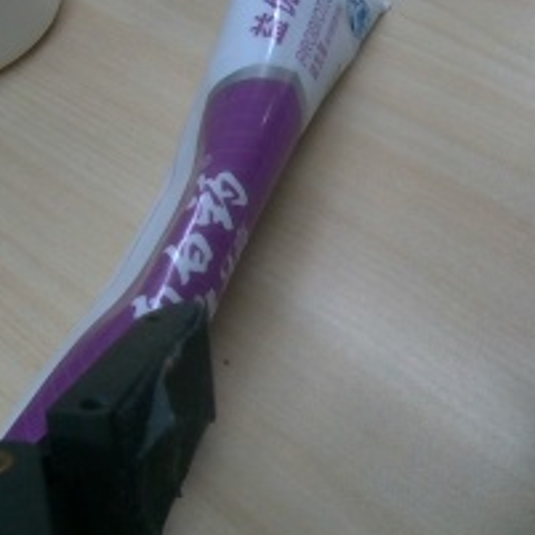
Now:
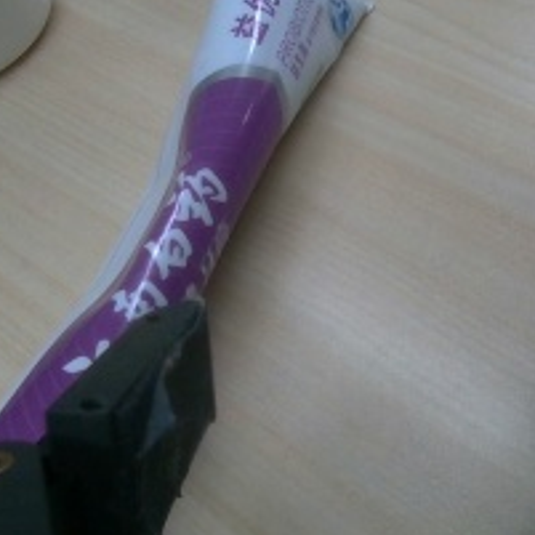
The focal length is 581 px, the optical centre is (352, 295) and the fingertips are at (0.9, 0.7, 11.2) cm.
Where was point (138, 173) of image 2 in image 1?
[151, 171]
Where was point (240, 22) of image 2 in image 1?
[260, 21]
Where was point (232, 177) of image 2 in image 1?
[252, 179]
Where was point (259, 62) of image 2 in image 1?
[278, 62]
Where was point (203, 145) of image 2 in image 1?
[223, 147]
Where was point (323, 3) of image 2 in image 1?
[341, 3]
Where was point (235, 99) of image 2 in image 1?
[254, 100]
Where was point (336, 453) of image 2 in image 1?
[354, 461]
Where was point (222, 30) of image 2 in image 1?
[241, 29]
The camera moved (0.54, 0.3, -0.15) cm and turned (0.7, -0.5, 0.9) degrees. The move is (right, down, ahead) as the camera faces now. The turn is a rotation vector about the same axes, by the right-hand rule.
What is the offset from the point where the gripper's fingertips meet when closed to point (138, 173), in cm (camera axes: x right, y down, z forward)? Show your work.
Match in image 1: (151, 171)
Lens distortion: small
With the camera's turn undone = (151, 171) rotated by (-0.7, 0.5, -0.9) degrees = (155, 182)
Parallax in x = 155 - 138 = 17 px
Pixels from centre = 155 - 352 = -197 px
Depth = (focal length * move right - pixels from centre * move ahead) / parallax = (581 * 0.54 - (-197) * (-0.15)) / 17 = (313.74 - 29.55) / 17 = 284.19 / 17 = 16.7 cm
Right of the camera = (x - centre x) * depth / focal length = (138 - 352) * 16.7 / 581 = -6.2 cm
Down from the camera = (y - centre y) * depth / focal length = (173 - 295) * 16.7 / 581 = -3.5 cm
Offset = (right, down, depth) - fingertips = (-6.2, -3.5, 16.7) - (0.9, 0.7, 11.2) = (-7.1, -4.2, 5.5) cm
Between the fingers? no
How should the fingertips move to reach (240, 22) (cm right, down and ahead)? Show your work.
Match in image 1: (260, 21)
Lens distortion: small
With the camera's turn undone = (260, 21) rotated by (-0.7, 0.5, -0.9) degrees = (261, 31)
Parallax in x = 261 - 240 = 21 px
Pixels from centre = 261 - 352 = -91 px
Depth = (focal length * move right - pixels from centre * move ahead) / parallax = (581 * 0.54 - (-91) * (-0.15)) / 21 = (313.74 - 13.65) / 21 = 300.09 / 21 = 14.3 cm
Right of the camera = (x - centre x) * depth / focal length = (240 - 352) * 14.3 / 581 = -2.8 cm
Down from the camera = (y - centre y) * depth / focal length = (22 - 295) * 14.3 / 581 = -6.7 cm
Offset = (right, down, depth) - fingertips = (-2.8, -6.7, 14.3) - (0.9, 0.7, 11.2) = (-3.7, -7.4, 3.1) cm
Between the fingers? no
